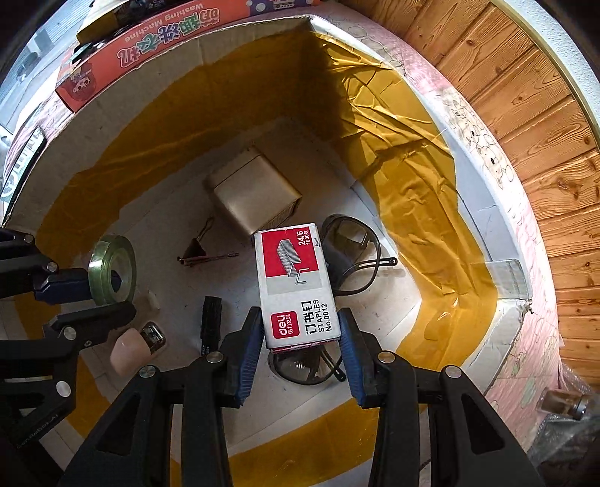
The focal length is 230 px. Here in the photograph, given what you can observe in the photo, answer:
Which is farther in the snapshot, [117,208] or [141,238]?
[141,238]

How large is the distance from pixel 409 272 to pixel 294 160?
0.141m

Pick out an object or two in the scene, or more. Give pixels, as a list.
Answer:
- cardboard box [240,49]

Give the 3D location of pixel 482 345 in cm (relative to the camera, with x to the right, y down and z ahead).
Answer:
(10.5, 5.3, 9.4)

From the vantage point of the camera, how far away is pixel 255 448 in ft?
0.452

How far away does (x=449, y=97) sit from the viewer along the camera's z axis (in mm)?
248

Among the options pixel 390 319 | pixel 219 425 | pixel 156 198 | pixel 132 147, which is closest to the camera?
pixel 219 425

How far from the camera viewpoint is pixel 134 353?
0.389 feet

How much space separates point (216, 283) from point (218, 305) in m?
0.019

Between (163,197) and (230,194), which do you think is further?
(163,197)

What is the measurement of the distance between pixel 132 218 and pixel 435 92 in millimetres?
423

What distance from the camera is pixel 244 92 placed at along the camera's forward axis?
0.127 meters

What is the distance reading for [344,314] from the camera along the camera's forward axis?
0.353 ft

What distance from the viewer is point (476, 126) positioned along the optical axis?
0.821 ft

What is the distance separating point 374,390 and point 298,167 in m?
0.177

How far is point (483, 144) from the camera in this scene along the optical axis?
247 mm

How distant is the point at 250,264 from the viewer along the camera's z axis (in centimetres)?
17.6

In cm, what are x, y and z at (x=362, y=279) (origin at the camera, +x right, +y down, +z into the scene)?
(5.2, 2.1, 18.6)
